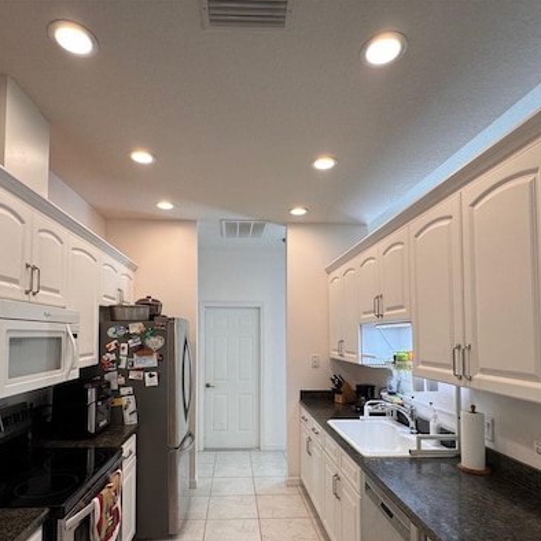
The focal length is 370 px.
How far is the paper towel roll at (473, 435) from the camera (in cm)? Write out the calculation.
Endpoints: (473, 404), (473, 473)
Physical size ≈ 32.6 cm
Apparent size = 473 - 404 = 69 px
Depth = focal length · physical size / apparent size = 370 · 32.6 / 69 = 174.8 cm
